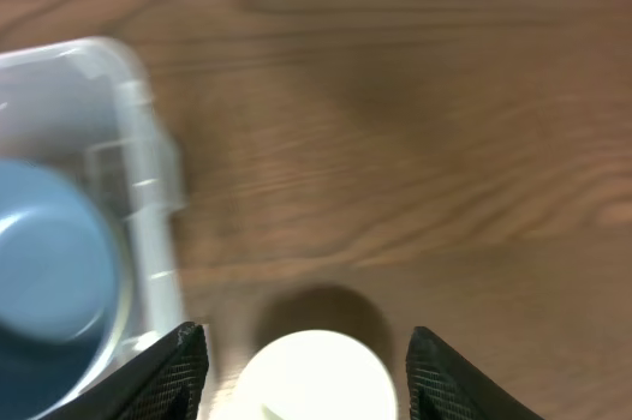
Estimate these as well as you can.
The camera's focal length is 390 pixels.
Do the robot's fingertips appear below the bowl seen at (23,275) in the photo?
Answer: Yes.
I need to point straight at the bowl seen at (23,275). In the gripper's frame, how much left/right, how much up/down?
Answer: Left by 21.7 centimeters / down by 9.6 centimeters.
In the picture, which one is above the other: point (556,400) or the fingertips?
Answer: The fingertips.
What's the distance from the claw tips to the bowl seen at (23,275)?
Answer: 29.7 centimeters.
